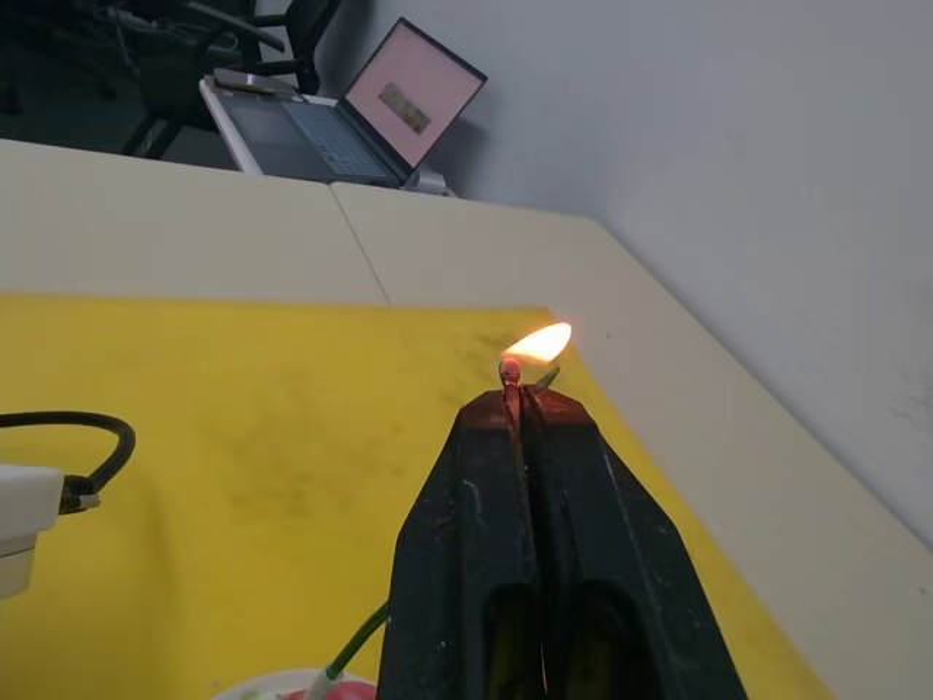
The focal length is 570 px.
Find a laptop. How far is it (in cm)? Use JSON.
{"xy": [371, 139], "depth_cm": 102.4}
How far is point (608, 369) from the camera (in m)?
0.504
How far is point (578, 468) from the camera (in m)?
0.070
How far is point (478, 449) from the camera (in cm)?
7.4
